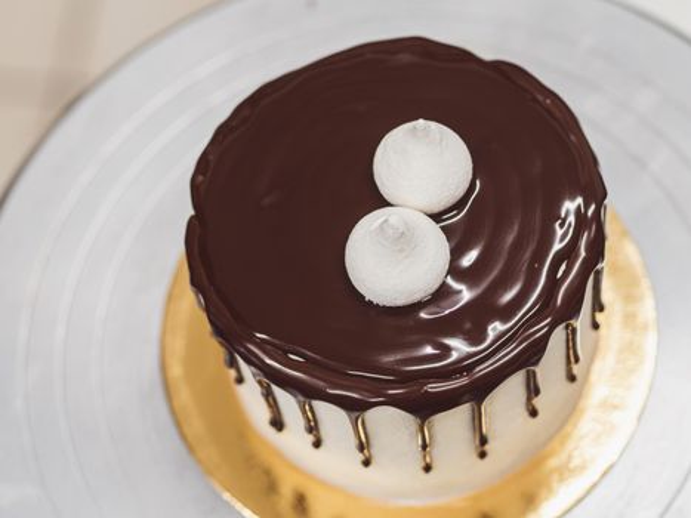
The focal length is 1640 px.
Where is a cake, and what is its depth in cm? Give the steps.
Pixel: (364, 304)
Endpoints: (369, 46), (435, 499)
Size in the image = √((435 - 369)² + (499 - 46)²) = 458 px
Actual size ≈ 18.1 cm
Distance from the camera = focal length × actual size / size in the image = 1640 × 18.1 / 458 = 64.8 cm
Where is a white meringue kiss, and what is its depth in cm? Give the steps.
Pixel: (397, 256)
Endpoints: (345, 258), (449, 255)
Size in the image = √((449 - 345)² + (258 - 255)²) = 104 px
Actual size ≈ 3.9 cm
Distance from the camera = focal length × actual size / size in the image = 1640 × 3.9 / 104 = 61.5 cm
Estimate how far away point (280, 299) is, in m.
0.64
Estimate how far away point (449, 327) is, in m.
0.62
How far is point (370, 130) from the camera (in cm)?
67.5
